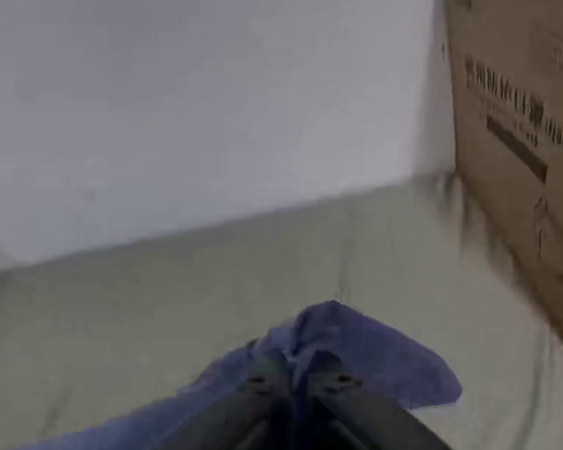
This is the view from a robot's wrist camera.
(1) Of the spot at (380, 199) and the spot at (5, 444), which sits deeper in the scene?
Solution: The spot at (380, 199) lies farther out.
(2) What's the distance from my viewpoint to the spot at (414, 62)?
Solution: About 81.9 centimeters.
(3) the depth at the spot at (208, 304)?
Solution: Depth: 80.0 centimeters.
(4) Does the spot at (0, 49) fall at a range of less than 30 centimeters from the camera? (Y/N)
Solution: N
(5) How far is the spot at (113, 230) from me, looking through this camera?
Solution: 104.2 centimeters.
(6) Please report the distance between the lens and the spot at (196, 340).
Solution: 72.8 centimeters, roughly.
